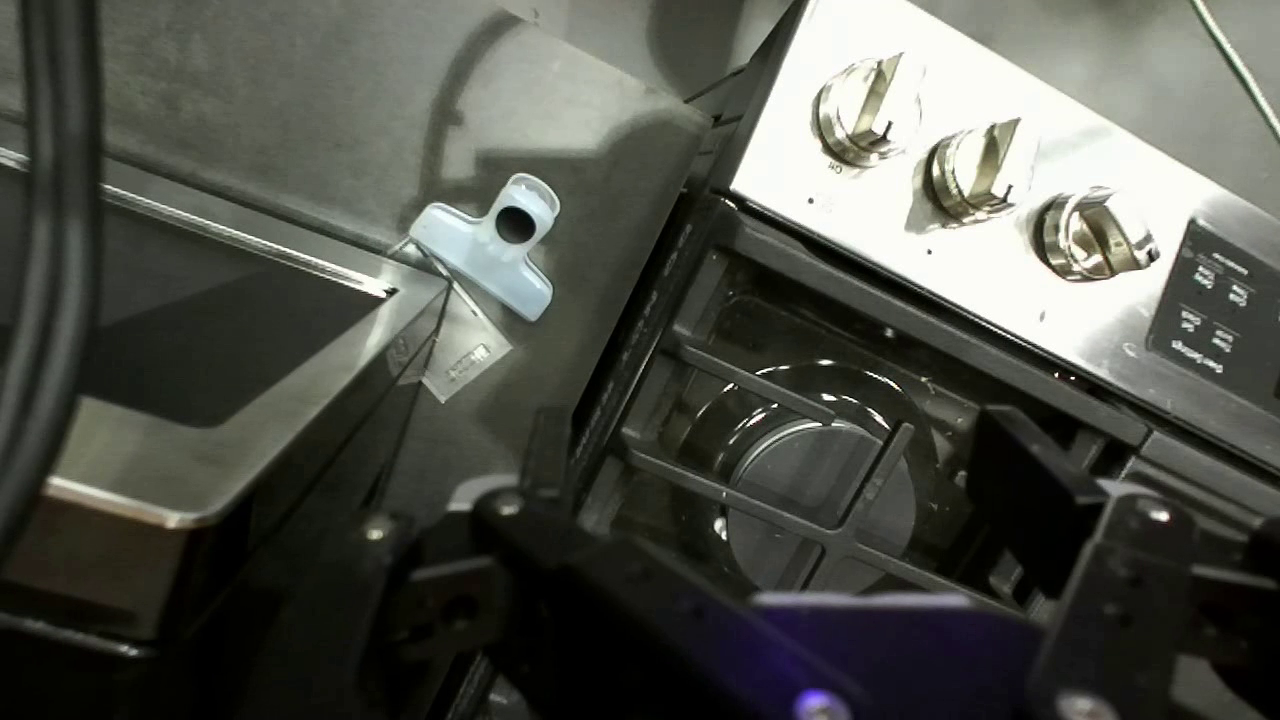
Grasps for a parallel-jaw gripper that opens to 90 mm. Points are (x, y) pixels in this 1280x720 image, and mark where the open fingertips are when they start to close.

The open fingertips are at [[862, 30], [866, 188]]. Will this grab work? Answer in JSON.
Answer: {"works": true}

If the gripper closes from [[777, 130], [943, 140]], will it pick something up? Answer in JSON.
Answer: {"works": true}

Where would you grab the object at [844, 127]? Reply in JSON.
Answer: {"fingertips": [[829, 53], [902, 173]]}

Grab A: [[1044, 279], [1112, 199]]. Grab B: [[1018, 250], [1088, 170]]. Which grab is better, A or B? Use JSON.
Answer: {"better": "A", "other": "slips"}

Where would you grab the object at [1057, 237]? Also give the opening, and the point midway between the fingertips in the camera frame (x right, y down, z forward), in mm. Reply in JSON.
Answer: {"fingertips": [[1072, 174], [1106, 296]], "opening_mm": 68, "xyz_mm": [238, -66, 390]}

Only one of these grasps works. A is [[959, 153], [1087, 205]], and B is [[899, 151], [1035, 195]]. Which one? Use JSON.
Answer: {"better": "B", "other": "blocked"}

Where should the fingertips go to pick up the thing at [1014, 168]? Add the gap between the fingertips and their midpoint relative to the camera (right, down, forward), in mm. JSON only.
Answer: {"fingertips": [[958, 239], [1000, 112]], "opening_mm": 70, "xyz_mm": [173, -95, 376]}

